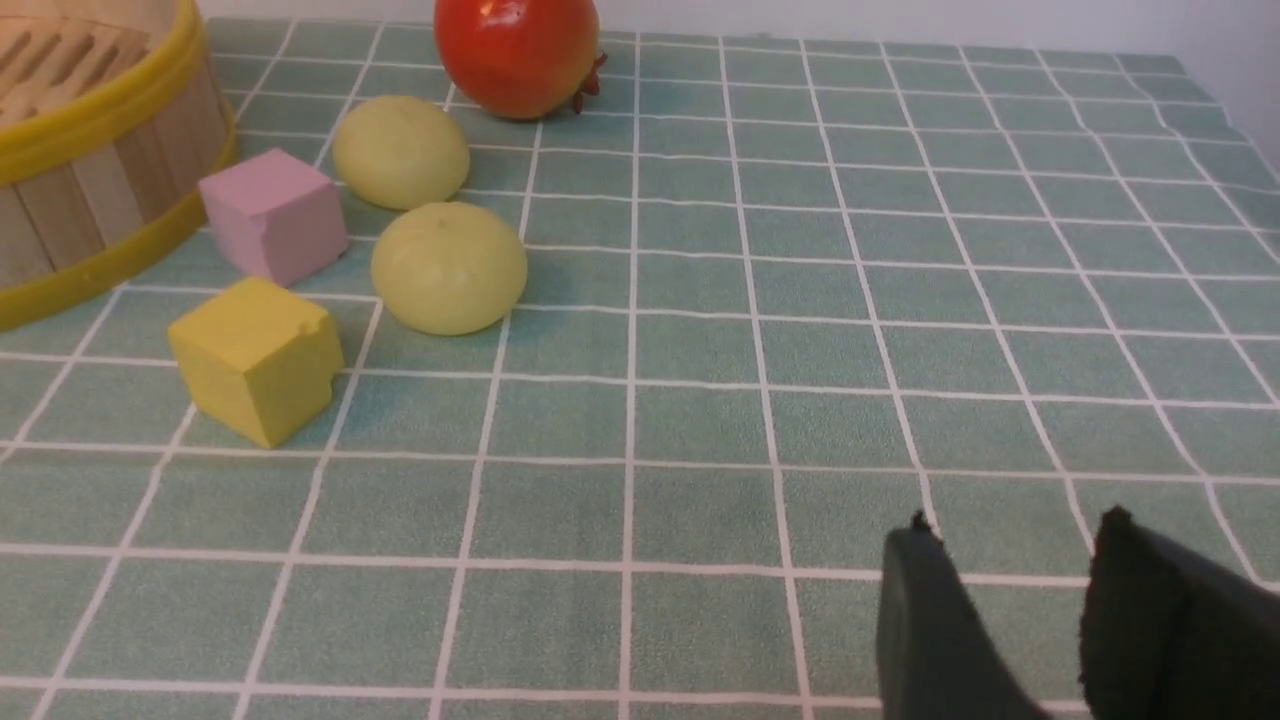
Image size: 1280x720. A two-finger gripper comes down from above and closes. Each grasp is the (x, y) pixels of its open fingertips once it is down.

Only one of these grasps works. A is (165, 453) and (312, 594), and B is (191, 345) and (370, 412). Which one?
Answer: B

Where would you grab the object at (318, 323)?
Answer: [[131, 441], [396, 339]]

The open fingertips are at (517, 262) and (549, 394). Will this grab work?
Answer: No

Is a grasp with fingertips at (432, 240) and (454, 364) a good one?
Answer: Yes

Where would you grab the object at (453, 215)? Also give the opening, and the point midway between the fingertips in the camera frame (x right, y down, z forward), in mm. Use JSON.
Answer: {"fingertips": [[362, 345], [538, 249]], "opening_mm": 85, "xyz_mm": [-77, -32, 346]}

